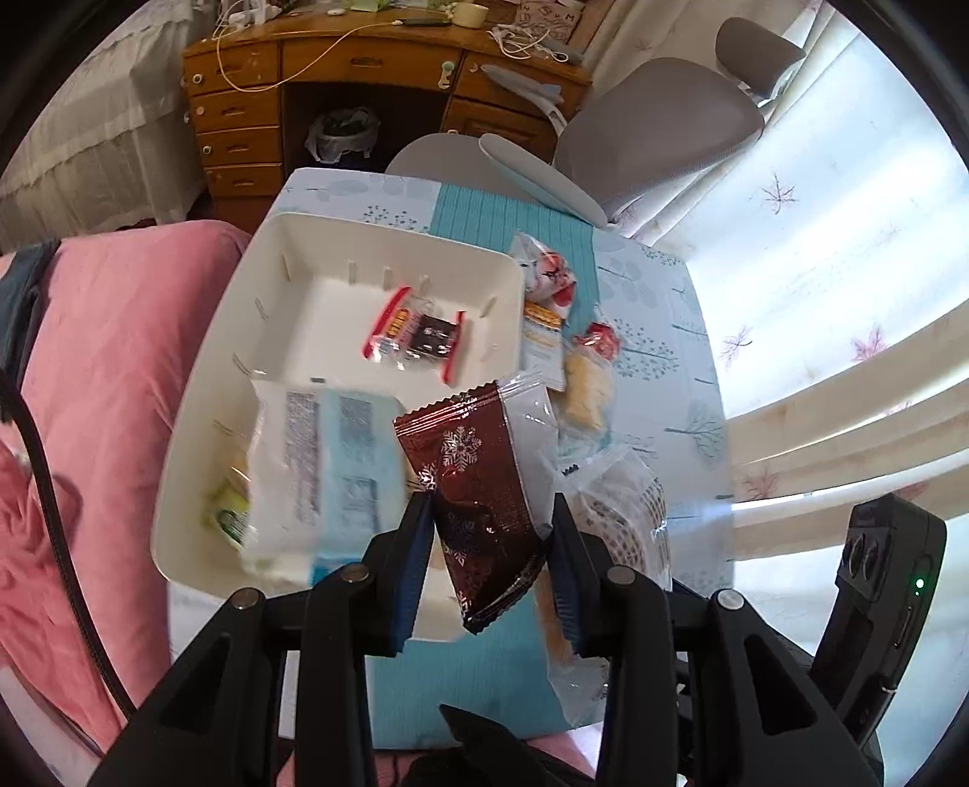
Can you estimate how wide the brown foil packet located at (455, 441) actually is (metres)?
0.028 m
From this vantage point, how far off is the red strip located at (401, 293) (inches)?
14.3 in
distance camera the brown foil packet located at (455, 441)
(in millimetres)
108 mm
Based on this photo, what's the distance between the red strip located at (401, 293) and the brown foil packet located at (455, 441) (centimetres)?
29.7 cm
